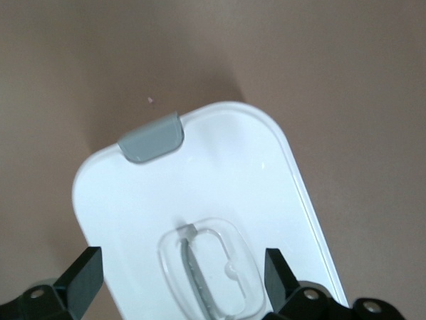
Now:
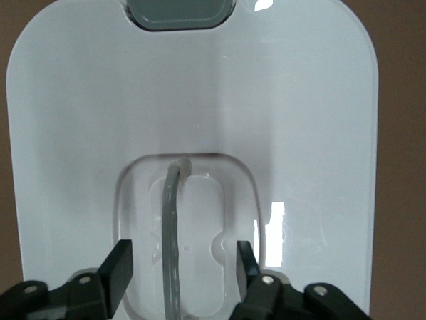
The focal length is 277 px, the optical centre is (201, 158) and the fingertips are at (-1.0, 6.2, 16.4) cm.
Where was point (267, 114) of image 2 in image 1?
[227, 187]
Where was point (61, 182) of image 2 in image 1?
[125, 261]
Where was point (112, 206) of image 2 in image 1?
[159, 265]
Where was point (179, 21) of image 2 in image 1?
[157, 152]
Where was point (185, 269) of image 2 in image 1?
[214, 289]
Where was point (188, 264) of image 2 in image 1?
[214, 286]
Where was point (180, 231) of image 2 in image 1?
[203, 269]
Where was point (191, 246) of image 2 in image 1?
[213, 275]
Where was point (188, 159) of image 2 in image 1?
[192, 226]
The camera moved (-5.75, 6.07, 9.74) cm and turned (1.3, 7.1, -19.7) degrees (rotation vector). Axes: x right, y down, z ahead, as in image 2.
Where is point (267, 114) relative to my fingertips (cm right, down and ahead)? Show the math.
Match in image 1: (227, 187)
Lens distortion: small
With the camera's turn undone = (227, 187) rotated by (-1.3, -7.1, 19.7) degrees = (181, 194)
Parallax in x = 181 - 267 = -86 px
Pixels from centre = 181 - 201 = -20 px
Depth = (focal length * move right - pixels from centre * move ahead) / parallax = (277 * (-5.75) - (-20) * 9.74) / (-86) = (-1592.75 - (-194.8)) / (-86) = -1397.95 / (-86) = 16.3 cm
Right of the camera = (x - centre x) * depth / focal length = (267 - 201) * 16.3 / 277 = 3.9 cm
Down from the camera = (y - centre y) * depth / focal length = (114 - 158) * 16.3 / 277 = -2.6 cm
From the fingertips = (right, down, depth) - fingertips = (3.9, -2.6, 16.3) - (-1.0, 6.2, 16.4) = (4.9, -8.8, -0.1) cm
Is that point where the fingertips would close? no
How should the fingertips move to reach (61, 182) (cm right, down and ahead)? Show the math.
Match in image 1: (125, 261)
Lens distortion: small
With the camera's turn undone = (125, 261) rotated by (-1.3, -7.1, 19.7) degrees = (53, 234)
Parallax in y = 234 - 182 = 52 px
Pixels from centre = 234 - 158 = 76 px
Depth = (focal length * move down - pixels from centre * move ahead) / parallax = (277 * 6.07 - 76 * 9.74) / 52 = (1681.39 - 740.24) / 52 = 941.15 / 52 = 18.1 cm
Right of the camera = (x - centre x) * depth / focal length = (61 - 201) * 18.1 / 277 = -9.1 cm
Down from the camera = (y - centre y) * depth / focal length = (182 - 158) * 18.1 / 277 = 1.6 cm
From the fingertips = (right, down, depth) - fingertips = (-9.1, 1.6, 18.1) - (-1.0, 6.2, 16.4) = (-8.1, -4.6, 1.7) cm
Is that point where the fingertips would close? no
